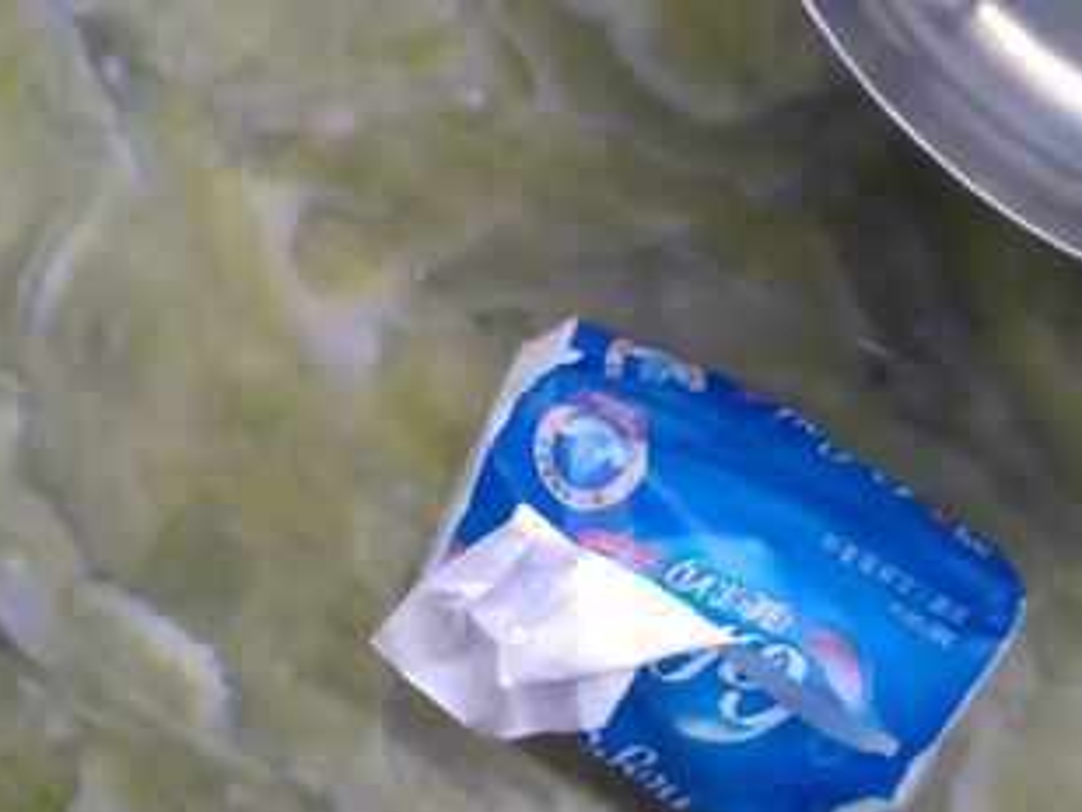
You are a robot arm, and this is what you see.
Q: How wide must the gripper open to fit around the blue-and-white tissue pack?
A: ~14.0 cm.
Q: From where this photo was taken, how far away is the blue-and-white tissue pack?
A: ~41.0 cm.
